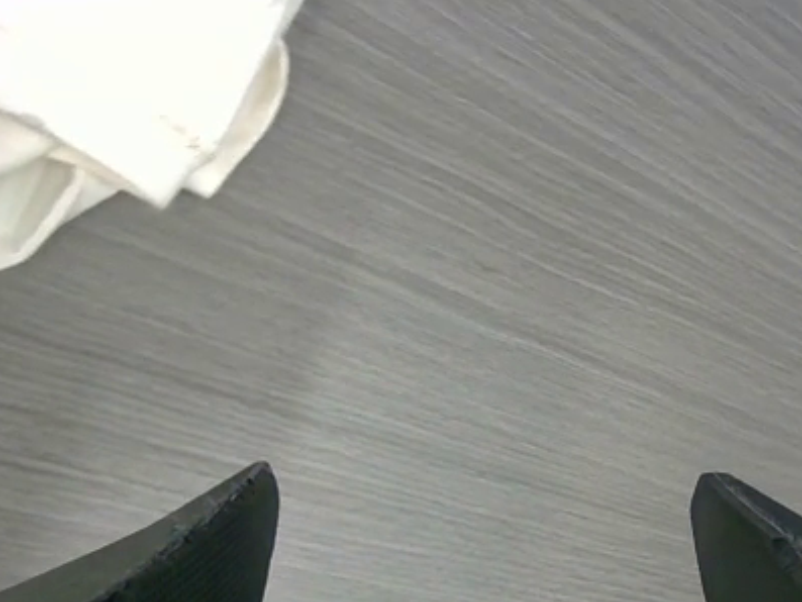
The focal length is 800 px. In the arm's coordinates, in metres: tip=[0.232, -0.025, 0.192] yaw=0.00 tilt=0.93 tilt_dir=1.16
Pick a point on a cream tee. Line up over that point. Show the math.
Cream tee: at (43, 59)
Spot straight below the gripper: (275, 412)
Offset right in the picture ≈ -0.074 m
Offset up in the picture ≈ 0.103 m
Picture right, in the arm's axes = (cos(yaw), sin(yaw)) = (cos(0.00), sin(0.00)) = (1.000, 0.000)
Picture up, in the arm's axes = (-sin(yaw), cos(yaw)) = (0.000, 1.000)
Move = offset right × picture right + offset up × picture up = -0.074 × (1.000, 0.000) + 0.103 × (0.000, 1.000) = (-0.074, 0.103) m
Target = tip + move = (0.232, -0.025) + (-0.074, 0.103) = (0.158, 0.078) m
Distance to move = √((-0.074)² + 0.103²) = 0.127 m
Lined up before moving (within 0.02 m)? 0.127 ≥ 0.02, so no
